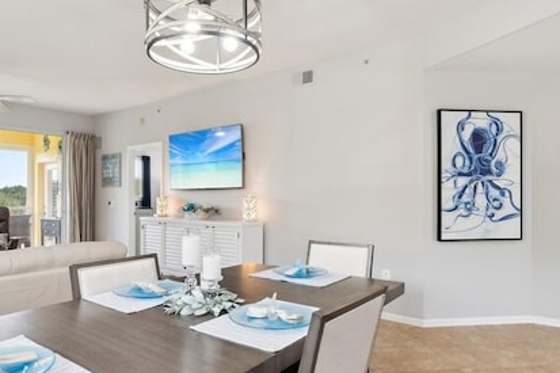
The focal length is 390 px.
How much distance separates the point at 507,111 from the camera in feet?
12.2

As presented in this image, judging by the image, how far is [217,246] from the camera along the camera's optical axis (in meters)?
4.76

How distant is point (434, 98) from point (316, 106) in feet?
3.92

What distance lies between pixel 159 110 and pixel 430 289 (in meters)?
4.55

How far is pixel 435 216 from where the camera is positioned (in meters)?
3.65

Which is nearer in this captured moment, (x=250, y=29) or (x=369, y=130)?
(x=250, y=29)

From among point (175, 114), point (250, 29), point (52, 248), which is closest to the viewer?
point (250, 29)

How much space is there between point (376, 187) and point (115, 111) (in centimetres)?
498

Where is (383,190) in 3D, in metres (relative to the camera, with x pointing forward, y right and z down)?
(3.85, 0.98, 0.04)

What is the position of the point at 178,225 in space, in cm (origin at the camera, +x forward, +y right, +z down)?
(525, -139, 53)

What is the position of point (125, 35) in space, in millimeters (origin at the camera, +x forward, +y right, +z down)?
(3570, -1439, -1395)

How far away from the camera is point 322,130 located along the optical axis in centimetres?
424

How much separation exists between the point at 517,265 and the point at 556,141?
1180mm

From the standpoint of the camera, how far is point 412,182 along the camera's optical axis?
3.69 metres

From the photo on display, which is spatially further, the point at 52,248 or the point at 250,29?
the point at 52,248

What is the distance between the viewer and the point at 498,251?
372cm

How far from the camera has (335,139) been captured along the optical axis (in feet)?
13.6

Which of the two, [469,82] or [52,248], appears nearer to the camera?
[52,248]

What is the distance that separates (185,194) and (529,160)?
418 centimetres

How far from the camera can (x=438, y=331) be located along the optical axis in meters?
3.51

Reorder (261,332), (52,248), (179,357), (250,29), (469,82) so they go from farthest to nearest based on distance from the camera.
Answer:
1. (469,82)
2. (52,248)
3. (250,29)
4. (261,332)
5. (179,357)

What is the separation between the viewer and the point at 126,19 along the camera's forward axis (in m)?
3.24

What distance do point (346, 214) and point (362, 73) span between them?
143 cm
